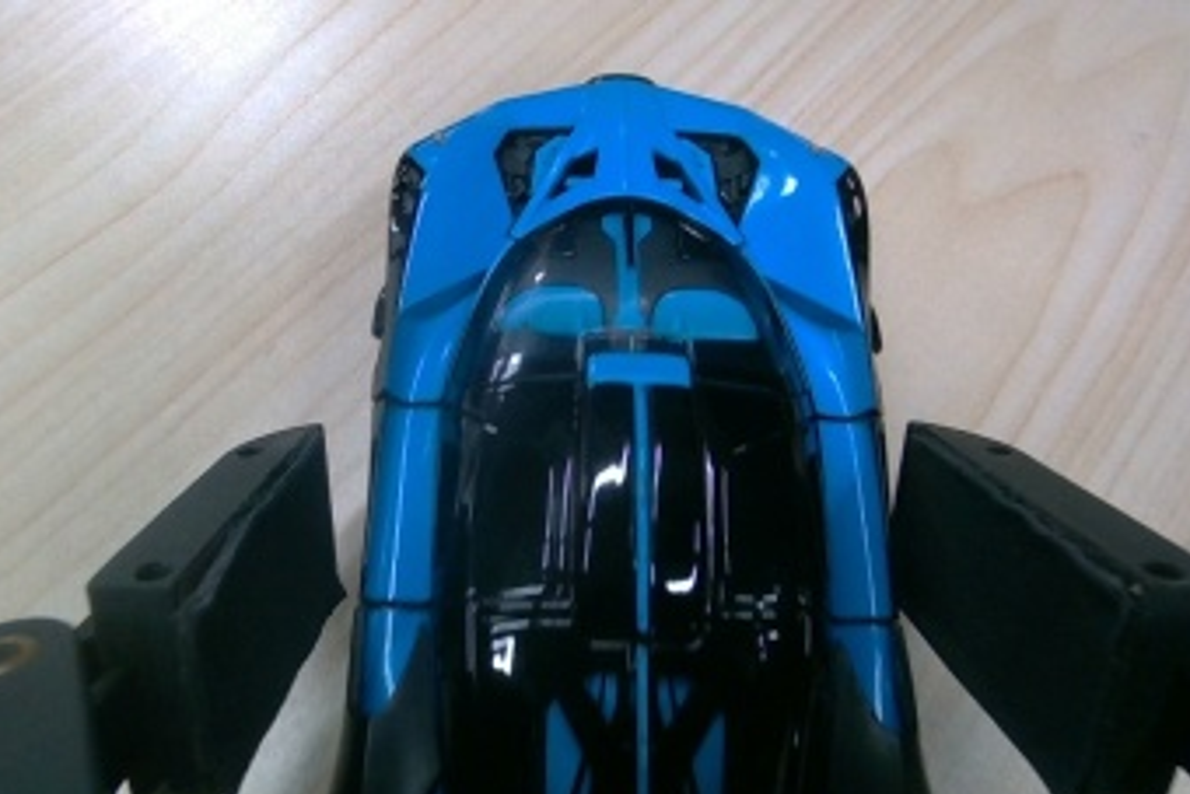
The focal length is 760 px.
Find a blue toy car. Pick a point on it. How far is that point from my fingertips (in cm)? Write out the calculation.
Where the fingertips would meet: at (600, 470), depth ~ 11.4 cm
Blue toy car: at (631, 666), depth ~ 7.0 cm
Ahead = object depth - fingertip depth = 7.0 - 11.4 = -4.4 cm
Right of the fingertips ~ -0.1 cm
Down from the fingertips ~ 1.5 cm
Distance = sqrt(ahead**2 + right**2 + down**2) = sqrt((-4.4)**2 + (-0.1)**2 + 1.5**2) = 4.6 cm
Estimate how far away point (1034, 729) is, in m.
0.068
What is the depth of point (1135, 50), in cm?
14.7
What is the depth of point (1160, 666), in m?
0.059
